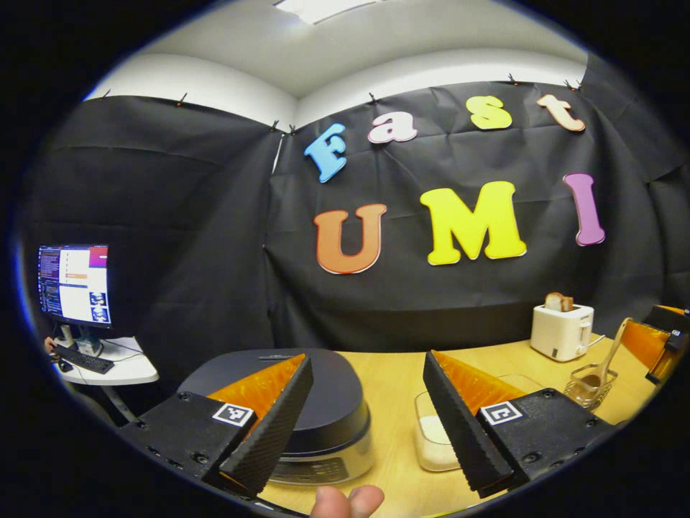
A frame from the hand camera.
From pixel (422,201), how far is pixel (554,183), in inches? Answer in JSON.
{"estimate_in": 19.0}

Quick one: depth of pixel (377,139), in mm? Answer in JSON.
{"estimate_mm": 842}

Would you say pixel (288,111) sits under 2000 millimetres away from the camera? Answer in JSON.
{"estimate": true}

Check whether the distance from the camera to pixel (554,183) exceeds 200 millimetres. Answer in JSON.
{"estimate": true}

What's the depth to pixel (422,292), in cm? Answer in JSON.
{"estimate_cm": 69.7}

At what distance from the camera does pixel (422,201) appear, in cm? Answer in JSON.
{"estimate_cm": 72.2}

